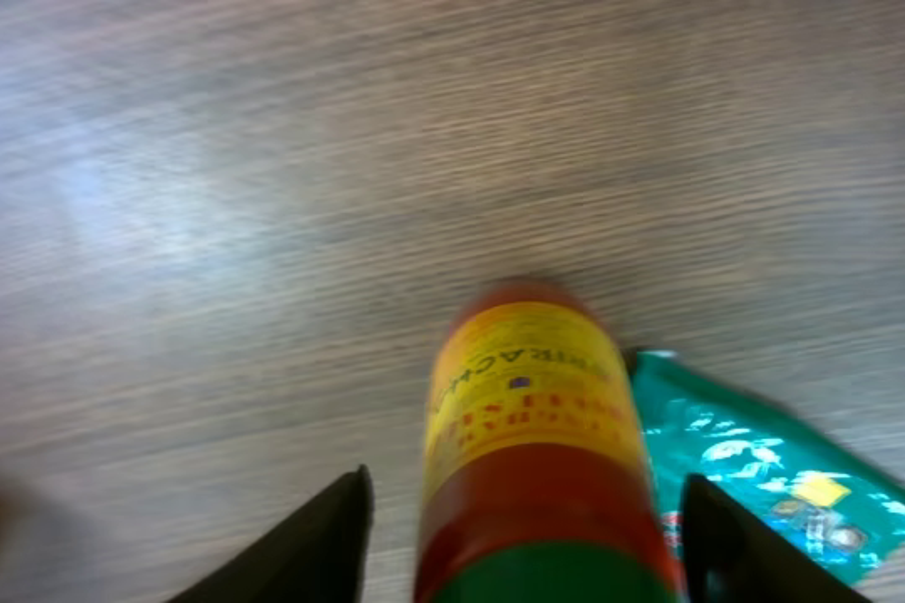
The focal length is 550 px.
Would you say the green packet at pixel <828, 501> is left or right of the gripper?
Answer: From what I can see, right.
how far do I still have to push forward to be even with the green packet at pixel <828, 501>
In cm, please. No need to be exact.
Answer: Around 9 cm to go.
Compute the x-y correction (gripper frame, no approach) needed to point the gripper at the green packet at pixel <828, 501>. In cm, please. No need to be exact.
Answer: It's 12 cm to the right and 9 cm down.
